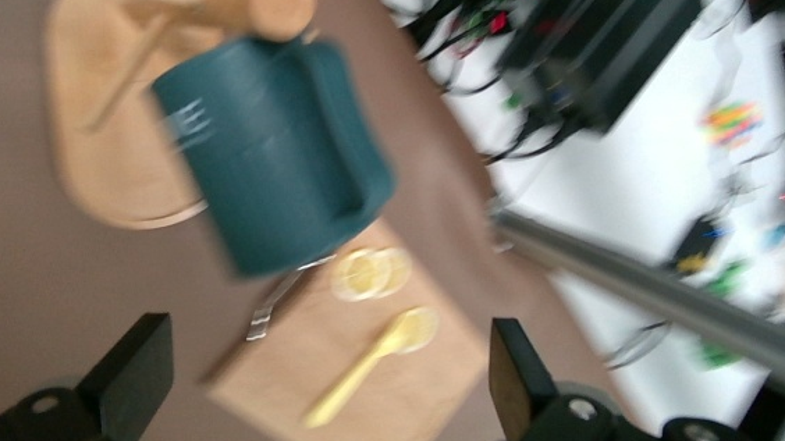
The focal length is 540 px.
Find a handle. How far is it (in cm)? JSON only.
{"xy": [323, 412], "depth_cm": 59.5}
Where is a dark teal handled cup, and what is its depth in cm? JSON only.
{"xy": [286, 162], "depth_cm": 22.0}
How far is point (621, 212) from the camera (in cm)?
90.7
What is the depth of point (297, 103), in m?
0.22
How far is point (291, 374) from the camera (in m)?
0.57
